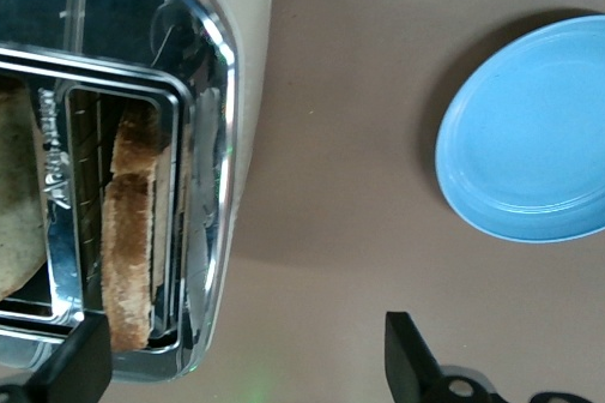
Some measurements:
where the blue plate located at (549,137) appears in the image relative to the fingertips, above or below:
above
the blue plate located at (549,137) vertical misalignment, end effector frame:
up by 5.2 centimetres
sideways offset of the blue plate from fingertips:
right by 22.8 centimetres
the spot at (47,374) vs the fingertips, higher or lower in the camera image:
lower
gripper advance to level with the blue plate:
21.5 centimetres
